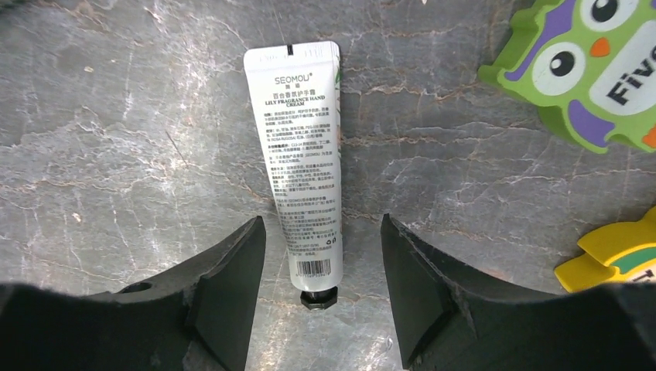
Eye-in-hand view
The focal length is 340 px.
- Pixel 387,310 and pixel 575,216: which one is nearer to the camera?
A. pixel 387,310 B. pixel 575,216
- B
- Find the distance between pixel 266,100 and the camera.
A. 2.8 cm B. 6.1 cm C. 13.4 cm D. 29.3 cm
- C
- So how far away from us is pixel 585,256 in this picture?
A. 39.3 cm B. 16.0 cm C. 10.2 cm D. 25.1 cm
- B
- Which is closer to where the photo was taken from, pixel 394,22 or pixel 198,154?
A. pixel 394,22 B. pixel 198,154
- A
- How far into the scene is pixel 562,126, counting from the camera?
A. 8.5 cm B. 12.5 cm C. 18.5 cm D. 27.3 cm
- B
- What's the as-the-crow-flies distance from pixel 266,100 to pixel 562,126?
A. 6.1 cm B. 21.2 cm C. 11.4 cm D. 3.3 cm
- C
